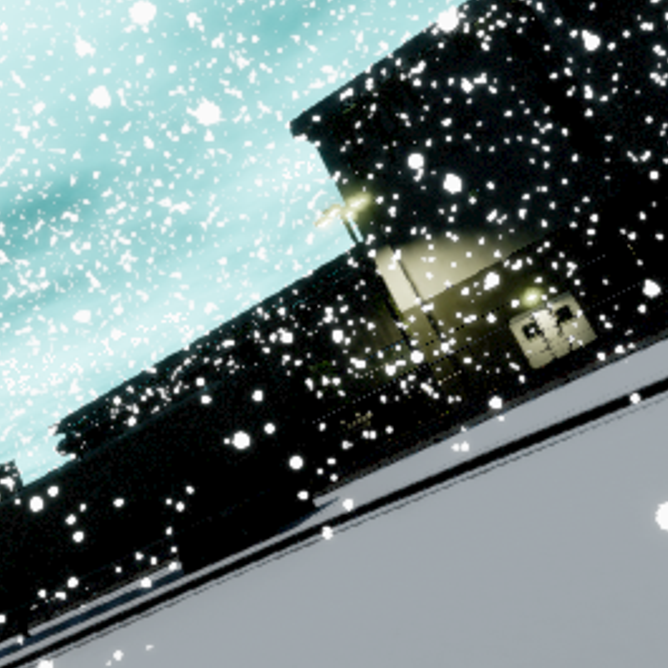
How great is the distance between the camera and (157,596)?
18458mm

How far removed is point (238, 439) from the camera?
28.6 feet

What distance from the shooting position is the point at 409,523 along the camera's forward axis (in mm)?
12962

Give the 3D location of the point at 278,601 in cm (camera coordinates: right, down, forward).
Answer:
(-81, 362, 1177)

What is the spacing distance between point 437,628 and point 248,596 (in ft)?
24.8

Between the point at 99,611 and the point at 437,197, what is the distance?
23.1 meters

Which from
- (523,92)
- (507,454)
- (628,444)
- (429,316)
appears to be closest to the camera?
(628,444)

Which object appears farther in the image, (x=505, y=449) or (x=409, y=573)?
(x=505, y=449)

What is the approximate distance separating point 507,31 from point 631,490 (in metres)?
30.8

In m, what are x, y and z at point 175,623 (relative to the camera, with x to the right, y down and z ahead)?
(-2.83, 4.95, 14.73)

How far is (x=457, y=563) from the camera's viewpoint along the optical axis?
341 inches

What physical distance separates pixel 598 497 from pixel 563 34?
2863 cm

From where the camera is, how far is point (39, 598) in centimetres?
2173

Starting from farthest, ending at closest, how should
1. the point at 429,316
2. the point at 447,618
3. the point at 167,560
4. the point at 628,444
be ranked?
the point at 429,316, the point at 167,560, the point at 628,444, the point at 447,618

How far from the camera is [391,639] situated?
279 inches

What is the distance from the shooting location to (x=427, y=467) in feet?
56.3

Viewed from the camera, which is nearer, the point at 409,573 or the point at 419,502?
the point at 409,573

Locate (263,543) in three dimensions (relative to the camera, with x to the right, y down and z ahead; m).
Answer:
(-1.61, 4.47, 18.43)

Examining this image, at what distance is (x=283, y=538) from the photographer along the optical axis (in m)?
17.2

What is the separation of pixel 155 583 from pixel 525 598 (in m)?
17.6

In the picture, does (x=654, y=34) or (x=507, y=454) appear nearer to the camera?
(x=507, y=454)

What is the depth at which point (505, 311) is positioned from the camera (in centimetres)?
3646

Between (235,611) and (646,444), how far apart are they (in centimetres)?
656
